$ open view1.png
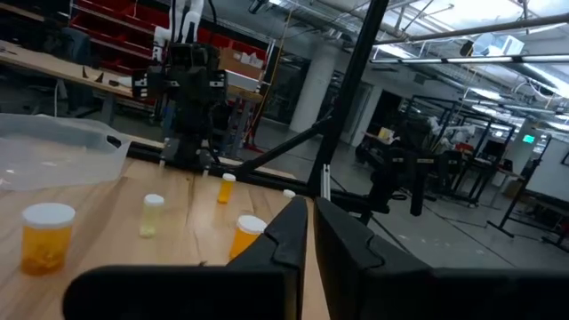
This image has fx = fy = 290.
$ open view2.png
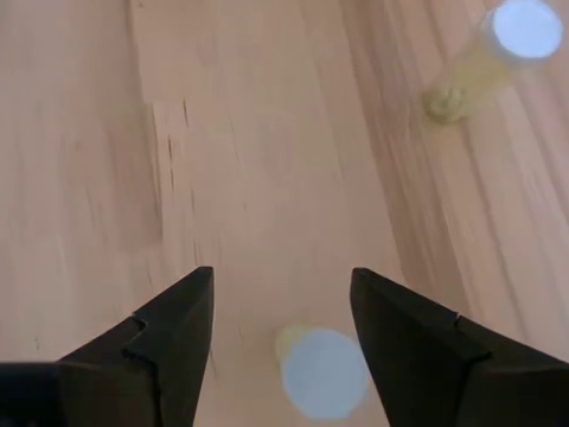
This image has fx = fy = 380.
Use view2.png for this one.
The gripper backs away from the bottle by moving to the left.
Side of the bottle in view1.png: left.
